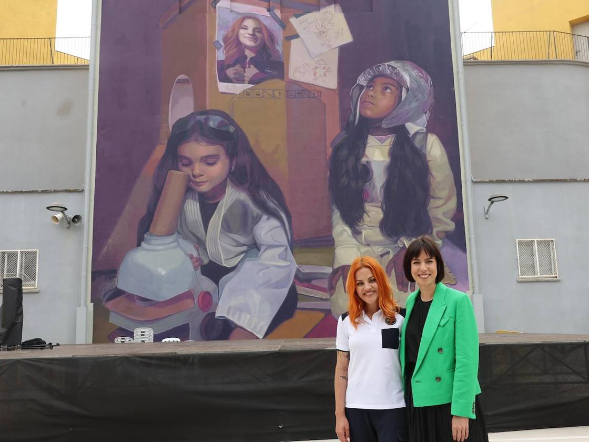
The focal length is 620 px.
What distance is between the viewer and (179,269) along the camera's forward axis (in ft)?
45.8

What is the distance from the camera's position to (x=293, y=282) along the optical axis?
13922 mm

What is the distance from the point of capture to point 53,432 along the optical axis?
7.31 meters

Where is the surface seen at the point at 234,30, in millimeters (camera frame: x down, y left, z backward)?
(-4612, 1445, -15100)

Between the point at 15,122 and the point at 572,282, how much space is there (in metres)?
14.6

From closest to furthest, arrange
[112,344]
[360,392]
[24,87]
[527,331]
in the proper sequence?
[360,392]
[112,344]
[527,331]
[24,87]

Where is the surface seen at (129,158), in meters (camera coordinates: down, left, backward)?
(-1.46, 3.82, -14.46)

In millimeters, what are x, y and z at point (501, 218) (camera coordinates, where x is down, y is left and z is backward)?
(-68, -4866, -14721)

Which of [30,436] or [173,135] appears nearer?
[30,436]

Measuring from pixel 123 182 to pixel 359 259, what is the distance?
37.4 ft

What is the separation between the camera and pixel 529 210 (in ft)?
48.6

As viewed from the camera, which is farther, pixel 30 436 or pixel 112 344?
pixel 112 344

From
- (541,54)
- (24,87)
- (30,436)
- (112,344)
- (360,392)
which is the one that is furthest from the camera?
(541,54)

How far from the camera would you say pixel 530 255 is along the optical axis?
1458cm

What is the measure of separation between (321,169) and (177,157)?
334 centimetres

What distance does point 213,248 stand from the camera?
14.1m

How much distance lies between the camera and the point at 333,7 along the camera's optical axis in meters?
15.3

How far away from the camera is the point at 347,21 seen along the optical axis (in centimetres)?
1524

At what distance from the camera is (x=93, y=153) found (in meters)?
14.5

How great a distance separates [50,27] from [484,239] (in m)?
18.9

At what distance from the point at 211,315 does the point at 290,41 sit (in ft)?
22.2

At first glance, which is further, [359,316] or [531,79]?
[531,79]

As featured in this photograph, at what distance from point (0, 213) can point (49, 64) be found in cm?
501
